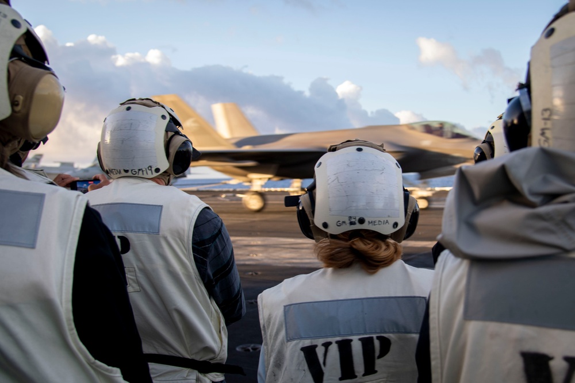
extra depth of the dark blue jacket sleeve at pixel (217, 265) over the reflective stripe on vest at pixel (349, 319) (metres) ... 0.33
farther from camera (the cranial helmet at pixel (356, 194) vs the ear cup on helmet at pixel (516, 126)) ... cranial helmet
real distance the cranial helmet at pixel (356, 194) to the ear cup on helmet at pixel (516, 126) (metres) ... 0.38
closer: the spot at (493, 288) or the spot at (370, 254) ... spot at (493, 288)
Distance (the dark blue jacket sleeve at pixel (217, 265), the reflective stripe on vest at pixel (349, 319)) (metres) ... 0.46
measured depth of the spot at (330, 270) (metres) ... 1.42
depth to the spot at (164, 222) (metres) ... 1.63
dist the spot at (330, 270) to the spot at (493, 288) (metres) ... 0.44
